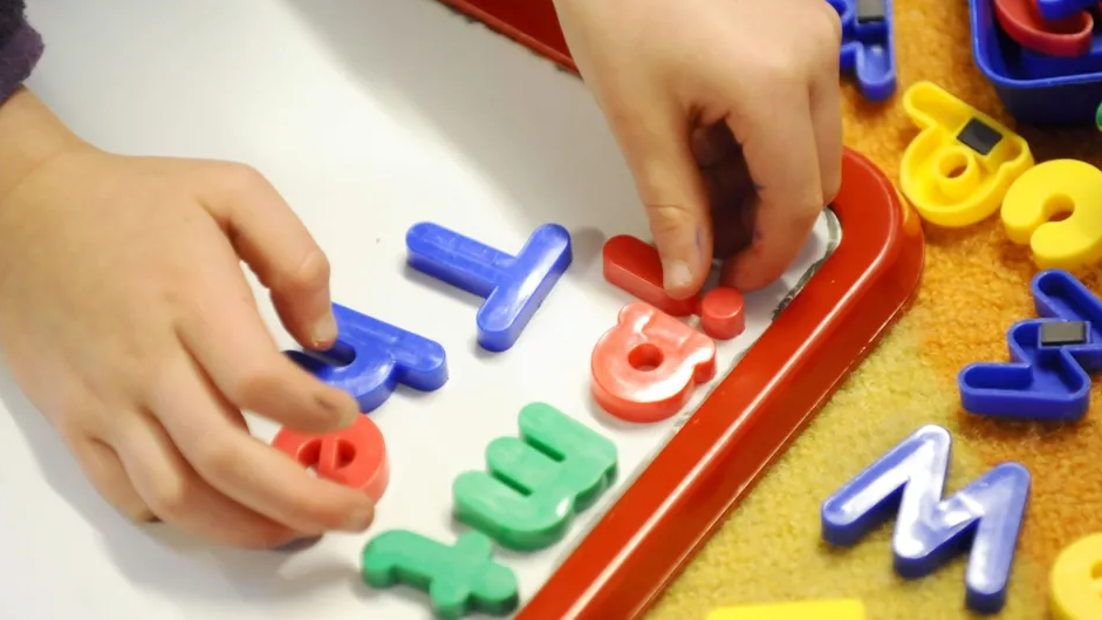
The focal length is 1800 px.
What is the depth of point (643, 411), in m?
0.44
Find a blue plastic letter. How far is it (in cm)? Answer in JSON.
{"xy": [935, 515], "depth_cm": 41.6}
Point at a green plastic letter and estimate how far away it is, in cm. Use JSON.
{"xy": [536, 479], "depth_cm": 43.0}
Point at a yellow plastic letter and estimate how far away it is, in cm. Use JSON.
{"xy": [957, 158], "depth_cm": 48.8}
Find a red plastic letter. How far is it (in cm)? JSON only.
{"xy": [649, 288], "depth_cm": 46.2}
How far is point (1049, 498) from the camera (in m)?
0.42
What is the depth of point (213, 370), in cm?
40.5
